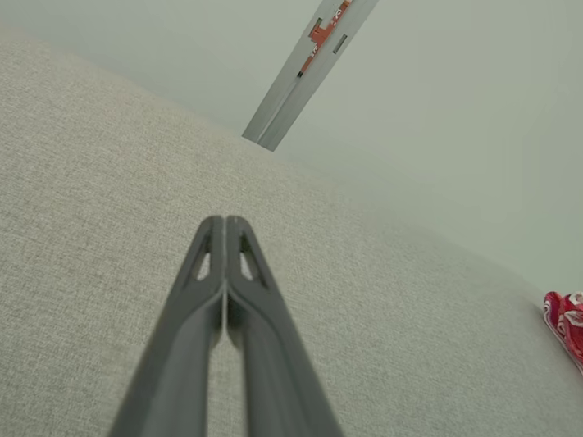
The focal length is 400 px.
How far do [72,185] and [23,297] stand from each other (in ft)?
0.308

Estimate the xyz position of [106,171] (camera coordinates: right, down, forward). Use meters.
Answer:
(-0.138, -0.035, 0.278)

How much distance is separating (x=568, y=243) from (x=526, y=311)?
0.625m

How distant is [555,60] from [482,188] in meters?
0.279

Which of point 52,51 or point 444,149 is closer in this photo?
point 52,51

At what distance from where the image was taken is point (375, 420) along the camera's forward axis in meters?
0.269

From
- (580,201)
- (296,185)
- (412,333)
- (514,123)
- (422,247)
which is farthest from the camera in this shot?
(580,201)

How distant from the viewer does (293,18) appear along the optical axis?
27.23 inches

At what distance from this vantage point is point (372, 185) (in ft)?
3.023

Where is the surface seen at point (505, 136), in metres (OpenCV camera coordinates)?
(0.420, -0.166, 0.884)

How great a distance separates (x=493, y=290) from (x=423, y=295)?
0.622 feet

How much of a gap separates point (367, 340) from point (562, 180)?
849mm

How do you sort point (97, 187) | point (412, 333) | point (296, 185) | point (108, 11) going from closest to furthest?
point (97, 187) < point (412, 333) < point (296, 185) < point (108, 11)

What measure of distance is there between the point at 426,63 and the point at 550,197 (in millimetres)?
454

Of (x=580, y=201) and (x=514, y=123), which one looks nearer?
(x=514, y=123)

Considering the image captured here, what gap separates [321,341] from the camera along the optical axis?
28.7 cm

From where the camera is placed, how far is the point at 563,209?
101.7cm

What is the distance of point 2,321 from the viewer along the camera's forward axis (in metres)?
0.167

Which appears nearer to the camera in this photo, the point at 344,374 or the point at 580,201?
the point at 344,374

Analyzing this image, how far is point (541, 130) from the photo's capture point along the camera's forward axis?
0.887m

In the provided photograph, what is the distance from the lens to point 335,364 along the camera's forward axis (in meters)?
0.280

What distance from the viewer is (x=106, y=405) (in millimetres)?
176

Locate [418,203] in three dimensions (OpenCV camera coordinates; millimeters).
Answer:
(278, -35, 966)
